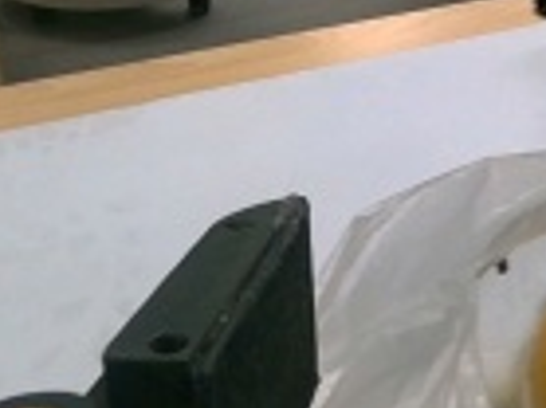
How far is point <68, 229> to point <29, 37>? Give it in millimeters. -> Somewhere around 1664 mm.
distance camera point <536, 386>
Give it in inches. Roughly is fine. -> Close to 6 in.
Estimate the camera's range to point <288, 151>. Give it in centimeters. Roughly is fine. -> 45 cm, roughly.
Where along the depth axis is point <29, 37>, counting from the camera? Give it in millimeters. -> Close to 1979 mm.
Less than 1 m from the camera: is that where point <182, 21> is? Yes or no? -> no
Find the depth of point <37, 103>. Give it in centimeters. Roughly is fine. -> 53 cm or so.
